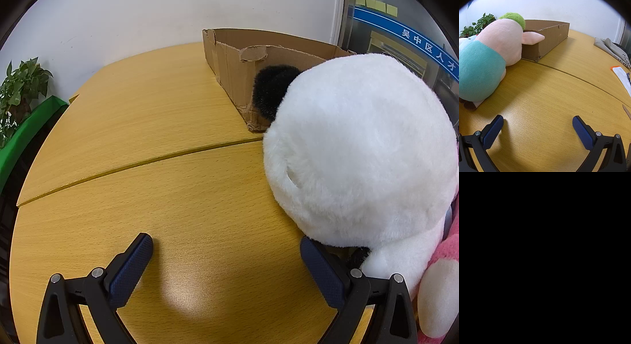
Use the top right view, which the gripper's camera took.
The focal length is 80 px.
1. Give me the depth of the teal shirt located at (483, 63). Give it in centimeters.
approximately 8.2 cm
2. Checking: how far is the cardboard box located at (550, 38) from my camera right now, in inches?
approximately 7.8 in
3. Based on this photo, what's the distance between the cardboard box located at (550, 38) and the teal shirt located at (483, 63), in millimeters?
approximately 182 mm
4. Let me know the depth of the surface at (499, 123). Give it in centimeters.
approximately 8.5 cm
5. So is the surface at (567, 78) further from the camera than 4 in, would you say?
yep
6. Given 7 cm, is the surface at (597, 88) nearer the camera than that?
nope
